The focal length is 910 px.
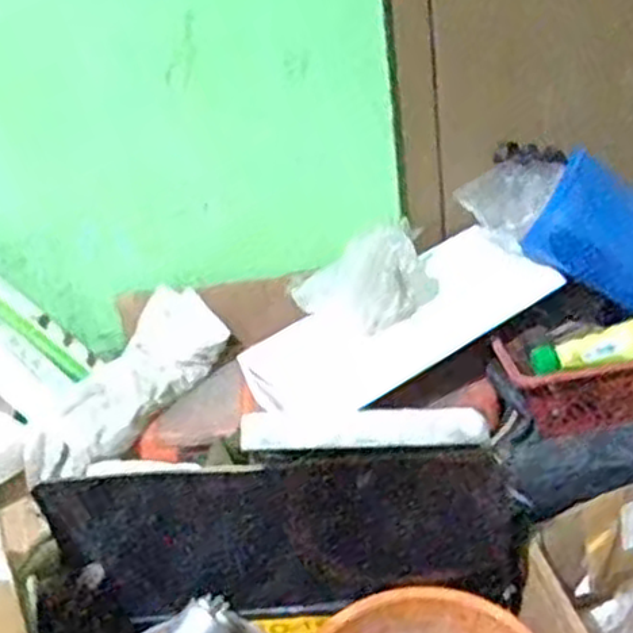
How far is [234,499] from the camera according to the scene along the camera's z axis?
0.884m

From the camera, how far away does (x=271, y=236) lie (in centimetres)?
107.0

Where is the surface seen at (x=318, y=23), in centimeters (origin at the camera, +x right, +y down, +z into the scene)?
(0.3, -30.7, 99.0)

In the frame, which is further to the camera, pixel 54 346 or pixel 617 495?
pixel 54 346

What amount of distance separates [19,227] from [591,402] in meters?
0.672

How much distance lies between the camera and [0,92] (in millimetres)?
1000

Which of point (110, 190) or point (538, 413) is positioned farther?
point (110, 190)

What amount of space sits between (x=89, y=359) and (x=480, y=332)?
0.456 meters

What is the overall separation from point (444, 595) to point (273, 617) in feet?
0.554

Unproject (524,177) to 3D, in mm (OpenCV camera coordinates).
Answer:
(229, -152, 1004)

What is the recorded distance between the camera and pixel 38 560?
0.846 meters

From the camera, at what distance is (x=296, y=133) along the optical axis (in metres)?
1.032

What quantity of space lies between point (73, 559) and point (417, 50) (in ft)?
2.138

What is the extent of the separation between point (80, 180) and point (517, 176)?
1.591 feet

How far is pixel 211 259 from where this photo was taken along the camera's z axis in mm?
1088

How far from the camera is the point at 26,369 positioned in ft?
3.366

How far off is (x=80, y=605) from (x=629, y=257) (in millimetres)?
655

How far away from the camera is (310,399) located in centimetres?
95.9

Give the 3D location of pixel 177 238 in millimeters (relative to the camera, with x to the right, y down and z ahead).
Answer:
(-160, -89, 1079)

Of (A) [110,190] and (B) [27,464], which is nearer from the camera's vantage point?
(B) [27,464]

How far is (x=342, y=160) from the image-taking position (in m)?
1.050
